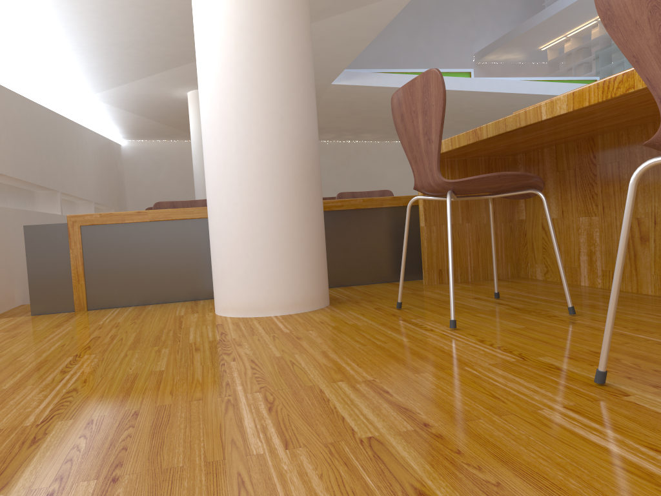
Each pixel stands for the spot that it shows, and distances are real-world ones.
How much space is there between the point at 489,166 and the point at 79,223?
1.81 m

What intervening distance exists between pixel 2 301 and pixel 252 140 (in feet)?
10.8

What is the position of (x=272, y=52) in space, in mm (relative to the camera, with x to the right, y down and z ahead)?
(-194, -656, 1923)

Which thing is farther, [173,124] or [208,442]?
[173,124]

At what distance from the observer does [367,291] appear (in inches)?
96.4

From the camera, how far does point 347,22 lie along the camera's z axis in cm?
682

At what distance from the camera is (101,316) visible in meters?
2.23

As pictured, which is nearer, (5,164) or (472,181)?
(472,181)

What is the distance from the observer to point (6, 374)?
1336 mm

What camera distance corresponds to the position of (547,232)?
7.85 ft

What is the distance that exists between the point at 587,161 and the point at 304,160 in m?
1.05

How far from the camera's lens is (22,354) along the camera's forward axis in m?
1.56

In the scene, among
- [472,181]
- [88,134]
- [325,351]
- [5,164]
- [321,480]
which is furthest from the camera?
[88,134]

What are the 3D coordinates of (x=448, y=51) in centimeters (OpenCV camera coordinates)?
(297, -496, 1445)

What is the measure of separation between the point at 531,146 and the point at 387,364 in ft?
4.71

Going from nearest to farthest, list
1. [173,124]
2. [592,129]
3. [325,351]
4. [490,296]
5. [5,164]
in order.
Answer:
1. [325,351]
2. [592,129]
3. [490,296]
4. [5,164]
5. [173,124]

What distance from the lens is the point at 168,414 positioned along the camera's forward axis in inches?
37.8

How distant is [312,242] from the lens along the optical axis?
2.01m

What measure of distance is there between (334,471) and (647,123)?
166 centimetres

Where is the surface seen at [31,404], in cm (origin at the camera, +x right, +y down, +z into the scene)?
(-56, 29, 107)

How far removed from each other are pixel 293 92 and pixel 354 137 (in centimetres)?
1177

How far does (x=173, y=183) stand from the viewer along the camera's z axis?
1300 centimetres

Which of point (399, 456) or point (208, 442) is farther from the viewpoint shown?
point (208, 442)
